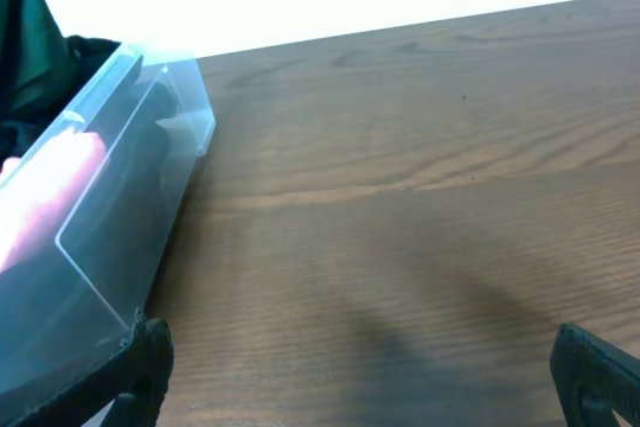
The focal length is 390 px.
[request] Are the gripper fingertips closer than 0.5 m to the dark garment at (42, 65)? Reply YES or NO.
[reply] YES
